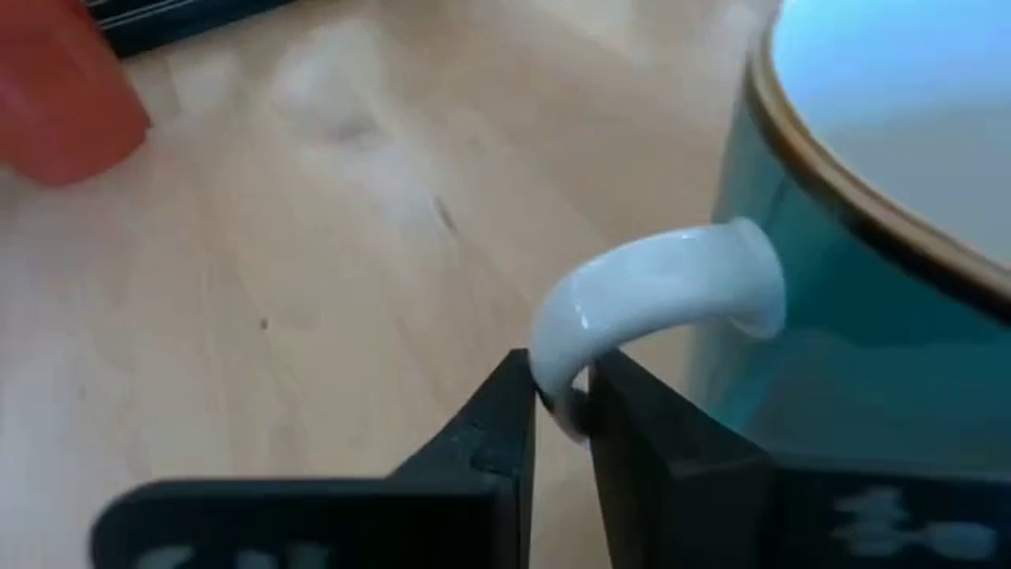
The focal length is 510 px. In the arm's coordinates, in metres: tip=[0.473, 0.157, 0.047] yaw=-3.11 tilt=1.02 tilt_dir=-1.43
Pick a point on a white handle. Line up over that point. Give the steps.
White handle: at (700, 274)
Where the gripper would land: (555, 374)
Error right in the picture: about 0.026 m
Error up in the picture: about 0.001 m
Picture right, in the arm's axes = (cos(yaw), sin(yaw)) = (cos(-3.11), sin(-3.11)) = (-1.000, -0.032)
Picture up, in the arm's axes = (-sin(yaw), cos(yaw)) = (0.032, -1.000)
Move = error right * picture right + error up * picture up = 0.026 * (-1.000, -0.032) + 0.001 * (0.032, -1.000) = (-0.026, -0.002) m
Target = tip + move = (0.473, 0.157) + (-0.026, -0.002) = (0.447, 0.155) m
Length of the move = sqrt((-0.026)^2 + (-0.002)^2) = 0.026 m
Lined up before the move (within 0.02 m)? 0.026 >= 0.02, so no
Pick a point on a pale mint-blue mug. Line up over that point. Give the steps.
Pale mint-blue mug: at (838, 285)
Where the gripper would land: (555, 374)
Error right in the picture: about 0.045 m
Error up in the picture: about -0.004 m
Picture right, in the arm's axes = (cos(yaw), sin(yaw)) = (cos(-3.11), sin(-3.11)) = (-1.000, -0.032)
Picture up, in the arm's axes = (-sin(yaw), cos(yaw)) = (0.032, -1.000)
Move = error right * picture right + error up * picture up = 0.045 * (-1.000, -0.032) + (-0.004) * (0.032, -1.000) = (-0.045, 0.003) m
Target = tip + move = (0.473, 0.157) + (-0.045, 0.003) = (0.428, 0.160) m
Length of the move = sqrt((-0.045)^2 + 0.003^2) = 0.045 m
Lined up before the move (within 0.02 m)? 0.045 >= 0.02, so no
